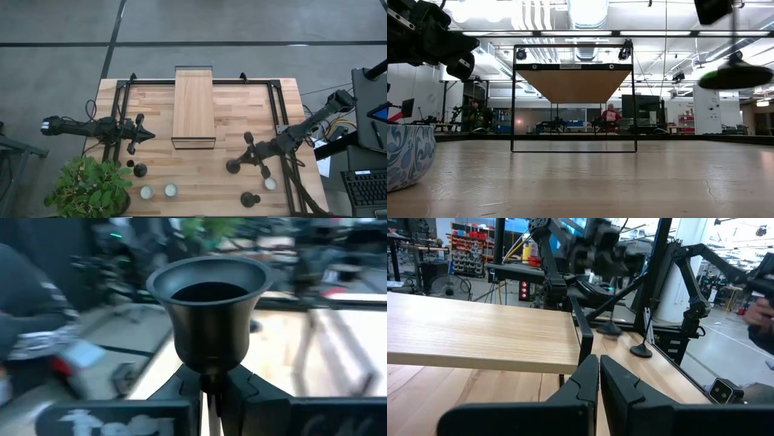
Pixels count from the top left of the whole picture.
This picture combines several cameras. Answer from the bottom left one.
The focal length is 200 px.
Of the surface at <29, 241> and the surface at <296, 254>, the more remote from the camera is the surface at <29, 241>.
In this photo, of the surface at <158, 328> and the surface at <213, 353>, the more distant one is the surface at <158, 328>.
In this image, the surface at <42, 243> is behind the surface at <238, 276> by roughly 200.8 cm.
In this image, the depth of the surface at <20, 323> is roughly 56.8 cm.
distance from the surface at <29, 241> to the surface at <158, 328> is roughly 158.1 cm
In the real scene, the surface at <238, 276> and the surface at <42, 243> are separated by 272.3 cm, point to point.
